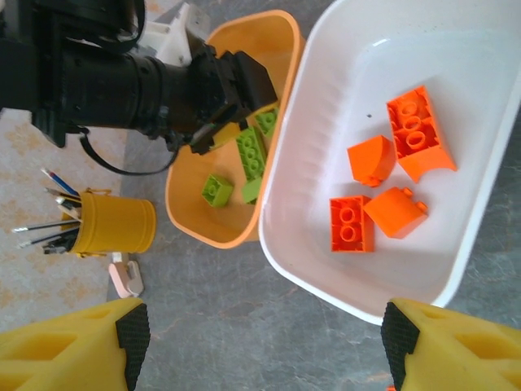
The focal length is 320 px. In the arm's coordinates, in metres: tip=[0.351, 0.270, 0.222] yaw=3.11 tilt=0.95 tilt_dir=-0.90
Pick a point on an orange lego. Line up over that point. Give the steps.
Orange lego: pixel (422, 151)
Going straight down, the gripper lands at: (439, 282)
Error right in the image ≈ 0.006 m, after correcting for the viewing angle (in raw pixels, the point is left of the landing spot)
Error up in the image ≈ 0.092 m
Image right, in the arm's axes = (cos(yaw), sin(yaw)) = (cos(3.11), sin(3.11)) = (-1.000, 0.032)
Image up, in the arm's axes = (-sin(yaw), cos(yaw)) = (-0.032, -1.000)
Move = error right * image right + error up * image up = 0.006 * (-1.000, 0.032) + 0.092 * (-0.032, -1.000) = (-0.009, -0.092) m
Goal = tip + move = (0.351, 0.270) + (-0.009, -0.092) = (0.342, 0.178) m
Length of the move = sqrt((-0.009)^2 + (-0.092)^2) = 0.092 m
Lined up before moving (within 0.02 m)? 0.092 >= 0.02, so no
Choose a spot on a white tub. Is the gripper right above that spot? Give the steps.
White tub: pixel (373, 49)
Going straight down, the gripper lands at: (439, 282)
Error right in the image ≈ -0.034 m
Error up in the image ≈ 0.212 m
Image right, in the arm's axes = (cos(yaw), sin(yaw)) = (cos(3.11), sin(3.11)) = (-1.000, 0.032)
Image up, in the arm's axes = (-sin(yaw), cos(yaw)) = (-0.032, -1.000)
Move = error right * image right + error up * image up = -0.034 * (-1.000, 0.032) + 0.212 * (-0.032, -1.000) = (0.027, -0.213) m
Goal = tip + move = (0.351, 0.270) + (0.027, -0.213) = (0.378, 0.057) m
Length of the move = sqrt(0.027^2 + (-0.213)^2) = 0.215 m
Lined up (within 0.02 m)? 0.215 >= 0.02, so no
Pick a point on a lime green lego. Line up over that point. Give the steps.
Lime green lego: pixel (217, 189)
Going straight down, the gripper lands at: (439, 282)
Error right in the image ≈ -0.238 m
Error up in the image ≈ 0.106 m
Image right, in the arm's axes = (cos(yaw), sin(yaw)) = (cos(3.11), sin(3.11)) = (-1.000, 0.032)
Image up, in the arm's axes = (-sin(yaw), cos(yaw)) = (-0.032, -1.000)
Move = error right * image right + error up * image up = -0.238 * (-1.000, 0.032) + 0.106 * (-0.032, -1.000) = (0.235, -0.114) m
Goal = tip + move = (0.351, 0.270) + (0.235, -0.114) = (0.586, 0.156) m
Length of the move = sqrt(0.235^2 + (-0.114)^2) = 0.261 m
Lined up before moving (within 0.02 m)? 0.261 >= 0.02, so no
